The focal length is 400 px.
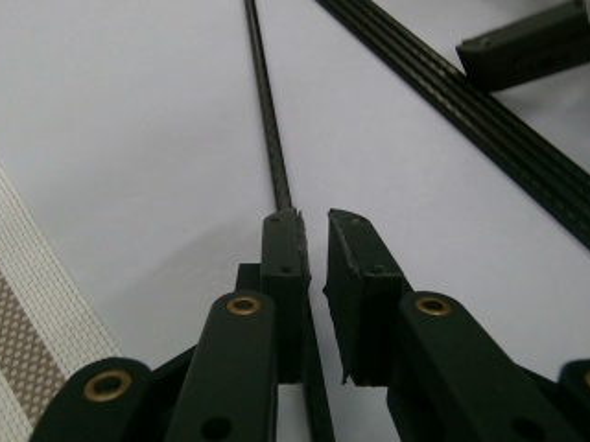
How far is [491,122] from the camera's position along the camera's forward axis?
156mm

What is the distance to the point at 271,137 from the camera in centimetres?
14.4

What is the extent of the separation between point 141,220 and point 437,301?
0.302 ft

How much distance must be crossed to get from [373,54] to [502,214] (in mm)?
83

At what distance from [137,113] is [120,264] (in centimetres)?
5.8

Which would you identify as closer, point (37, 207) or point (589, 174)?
point (37, 207)

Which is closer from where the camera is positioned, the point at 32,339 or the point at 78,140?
the point at 32,339

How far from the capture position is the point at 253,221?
13.0 cm

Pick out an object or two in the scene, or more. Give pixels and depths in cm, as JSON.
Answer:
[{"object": "single black rod", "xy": [270, 129], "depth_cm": 14.6}, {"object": "white sheet", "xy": [117, 139], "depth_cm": 13.6}]

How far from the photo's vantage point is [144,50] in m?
0.156

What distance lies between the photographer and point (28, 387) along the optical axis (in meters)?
0.100

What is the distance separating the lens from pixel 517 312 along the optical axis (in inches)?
5.02

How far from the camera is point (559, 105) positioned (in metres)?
0.171

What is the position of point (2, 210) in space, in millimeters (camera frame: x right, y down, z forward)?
(-91, -3, 120)

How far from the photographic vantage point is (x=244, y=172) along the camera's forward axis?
0.137 metres

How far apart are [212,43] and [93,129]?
0.199 feet

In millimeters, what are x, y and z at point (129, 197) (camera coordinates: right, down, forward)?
(-54, -7, 128)

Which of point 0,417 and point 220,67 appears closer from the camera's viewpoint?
point 0,417
